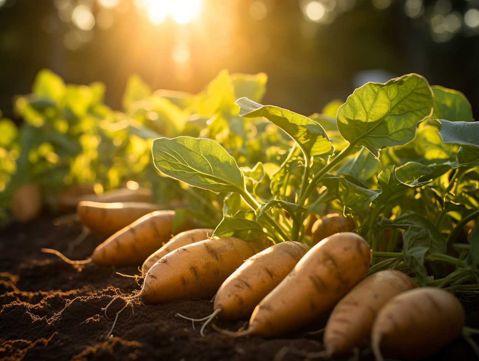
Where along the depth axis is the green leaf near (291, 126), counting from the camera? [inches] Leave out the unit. 16.6
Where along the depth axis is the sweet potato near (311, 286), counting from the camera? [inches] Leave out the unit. 15.3
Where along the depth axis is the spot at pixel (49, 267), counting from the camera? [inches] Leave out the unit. 25.5
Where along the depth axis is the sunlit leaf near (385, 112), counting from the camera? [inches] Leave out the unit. 16.7
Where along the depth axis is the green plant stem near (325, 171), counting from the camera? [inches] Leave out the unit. 17.8
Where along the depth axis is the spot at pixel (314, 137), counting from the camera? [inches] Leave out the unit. 16.9
